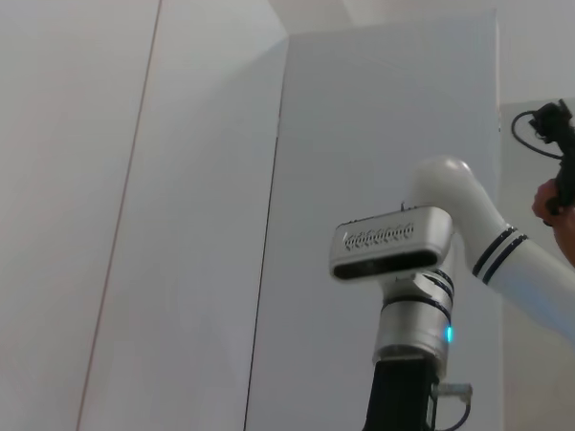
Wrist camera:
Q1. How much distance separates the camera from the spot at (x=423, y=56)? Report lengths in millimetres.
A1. 1056 millimetres

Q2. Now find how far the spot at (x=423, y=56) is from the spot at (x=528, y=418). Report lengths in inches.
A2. 47.8 inches

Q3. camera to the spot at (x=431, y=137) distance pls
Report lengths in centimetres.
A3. 99.9 centimetres

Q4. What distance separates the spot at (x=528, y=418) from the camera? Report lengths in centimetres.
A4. 174.5 centimetres

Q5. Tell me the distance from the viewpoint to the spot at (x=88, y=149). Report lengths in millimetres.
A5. 615 millimetres

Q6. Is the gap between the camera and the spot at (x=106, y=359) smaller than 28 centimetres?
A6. Nope

